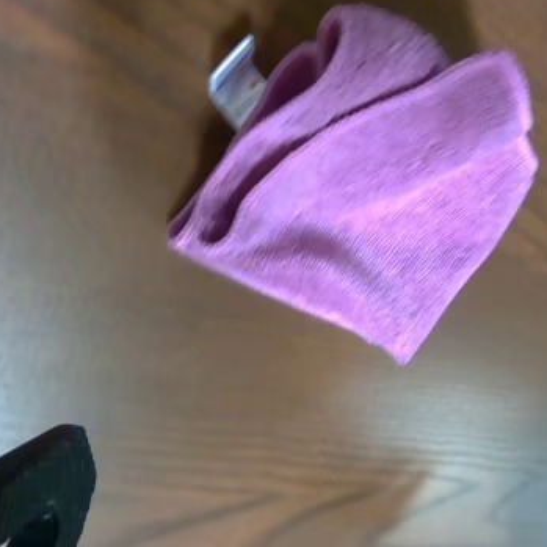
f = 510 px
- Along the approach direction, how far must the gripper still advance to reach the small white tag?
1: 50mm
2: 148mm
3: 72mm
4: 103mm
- 2: 148mm
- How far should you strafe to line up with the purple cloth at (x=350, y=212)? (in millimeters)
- right: 13mm
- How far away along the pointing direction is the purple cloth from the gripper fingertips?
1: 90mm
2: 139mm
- 2: 139mm
